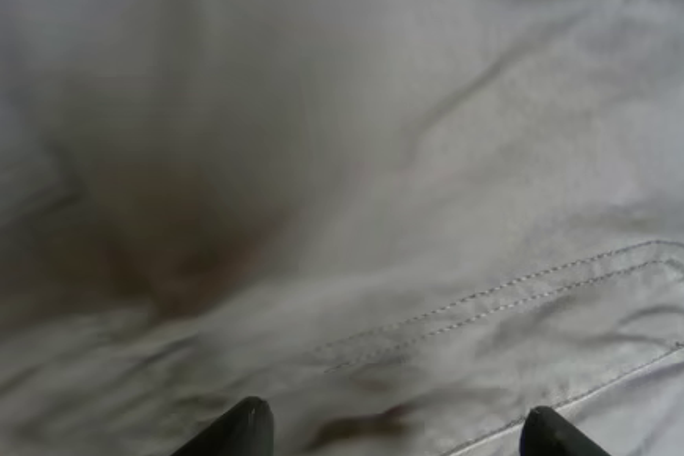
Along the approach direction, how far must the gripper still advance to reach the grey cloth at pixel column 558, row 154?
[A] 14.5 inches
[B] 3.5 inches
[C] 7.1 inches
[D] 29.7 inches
B
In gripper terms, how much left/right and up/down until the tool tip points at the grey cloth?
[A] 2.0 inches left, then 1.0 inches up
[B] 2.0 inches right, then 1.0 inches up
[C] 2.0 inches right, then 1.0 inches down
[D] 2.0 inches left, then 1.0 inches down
B
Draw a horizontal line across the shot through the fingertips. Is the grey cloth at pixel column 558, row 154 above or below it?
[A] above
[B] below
A
